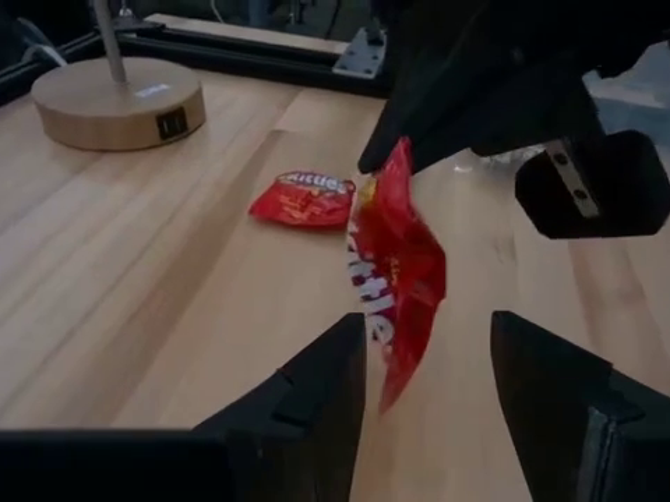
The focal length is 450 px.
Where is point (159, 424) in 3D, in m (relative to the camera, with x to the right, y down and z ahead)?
(-0.083, 0.083, 0.222)

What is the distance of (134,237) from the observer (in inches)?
12.76

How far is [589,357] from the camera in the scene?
7.4cm

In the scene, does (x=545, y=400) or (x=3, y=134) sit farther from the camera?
(x=3, y=134)

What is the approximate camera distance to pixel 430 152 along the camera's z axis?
14.8cm

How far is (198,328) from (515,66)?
0.693ft

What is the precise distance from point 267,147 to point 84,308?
21.9 centimetres

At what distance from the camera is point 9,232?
0.323 m

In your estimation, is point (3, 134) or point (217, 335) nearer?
point (217, 335)

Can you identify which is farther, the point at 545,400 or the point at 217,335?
the point at 217,335

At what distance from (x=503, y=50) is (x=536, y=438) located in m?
0.126

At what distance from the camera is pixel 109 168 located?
0.390 metres

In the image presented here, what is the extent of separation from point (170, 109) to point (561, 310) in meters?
0.358

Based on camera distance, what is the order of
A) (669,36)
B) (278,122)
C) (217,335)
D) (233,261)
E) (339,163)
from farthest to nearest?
(278,122) > (339,163) > (233,261) > (217,335) > (669,36)

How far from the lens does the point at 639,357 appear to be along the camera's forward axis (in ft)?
0.854

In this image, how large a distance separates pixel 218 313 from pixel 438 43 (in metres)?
0.192

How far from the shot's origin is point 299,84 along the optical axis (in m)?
0.549

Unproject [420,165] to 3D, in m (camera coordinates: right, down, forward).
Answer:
(0.028, -0.028, 0.147)

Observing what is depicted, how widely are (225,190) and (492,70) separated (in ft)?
0.866

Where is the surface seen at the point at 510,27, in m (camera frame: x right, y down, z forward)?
(0.058, -0.075, 0.145)

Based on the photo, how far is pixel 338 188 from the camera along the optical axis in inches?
13.93

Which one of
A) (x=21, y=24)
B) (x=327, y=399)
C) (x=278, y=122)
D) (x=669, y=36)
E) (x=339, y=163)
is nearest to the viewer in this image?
(x=327, y=399)

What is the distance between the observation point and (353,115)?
497mm
